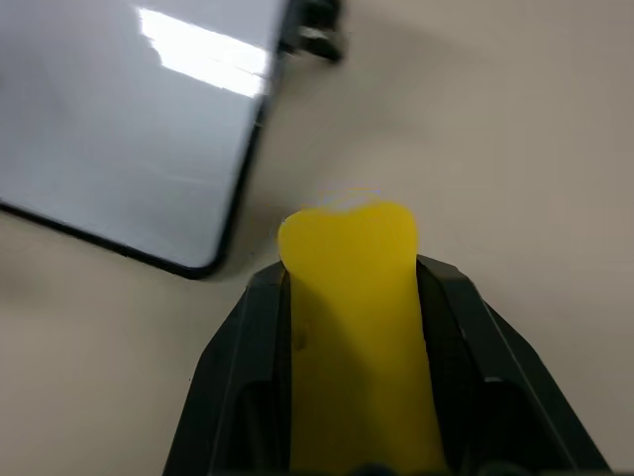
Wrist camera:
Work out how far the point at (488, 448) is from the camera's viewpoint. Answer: about 6.3 centimeters
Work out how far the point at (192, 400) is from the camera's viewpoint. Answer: about 6.0 centimeters
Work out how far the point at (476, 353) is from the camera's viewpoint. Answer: about 6.3 centimeters
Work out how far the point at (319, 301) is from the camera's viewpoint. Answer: about 8.6 centimeters
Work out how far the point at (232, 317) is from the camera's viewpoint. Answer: about 7.3 centimeters
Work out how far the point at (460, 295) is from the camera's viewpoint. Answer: about 7.5 centimeters
